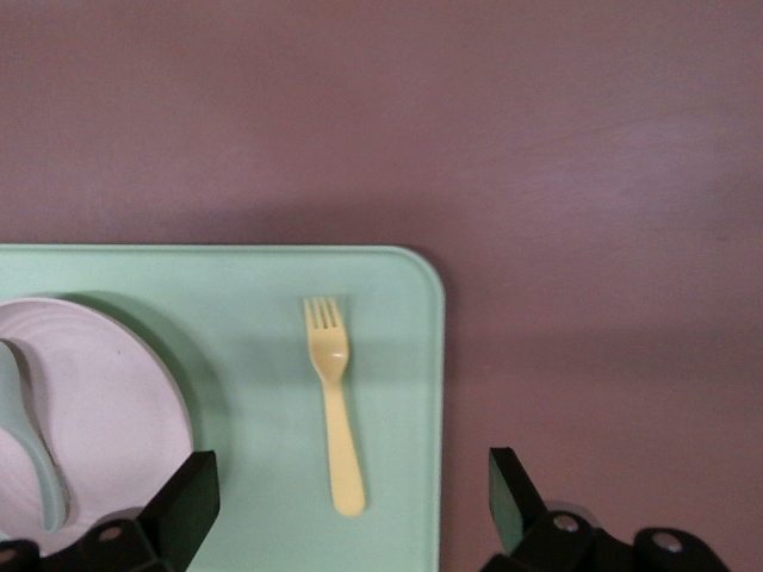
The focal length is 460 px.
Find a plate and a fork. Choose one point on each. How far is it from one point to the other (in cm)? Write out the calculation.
Plate: pixel (95, 404), depth ≈ 33.0 cm
Fork: pixel (335, 399), depth ≈ 30.4 cm
Gap across the image ≈ 17.6 cm
Depth gap = 33.0 − 30.4 = 2.6 cm
Total distance = √(gap across the image² + depth gap²) = √(17.6² + 2.6²) = 17.8 cm
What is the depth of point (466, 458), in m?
0.308
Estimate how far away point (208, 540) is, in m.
0.344
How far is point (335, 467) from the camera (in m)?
0.315
